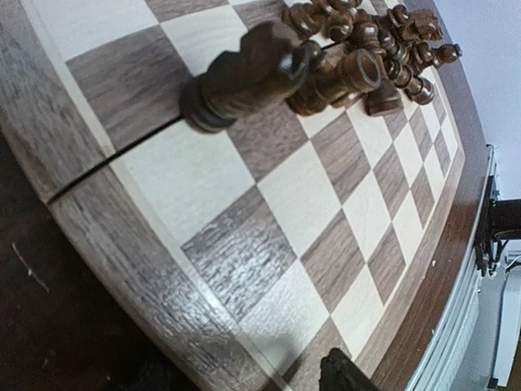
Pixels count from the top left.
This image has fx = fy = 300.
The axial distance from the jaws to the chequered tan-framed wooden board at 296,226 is 2.6 centimetres.
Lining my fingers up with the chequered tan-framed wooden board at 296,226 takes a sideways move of 1.7 centimetres to the right.
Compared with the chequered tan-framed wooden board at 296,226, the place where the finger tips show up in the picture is lower.
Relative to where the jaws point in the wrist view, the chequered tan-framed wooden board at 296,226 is 4.0 centimetres up.
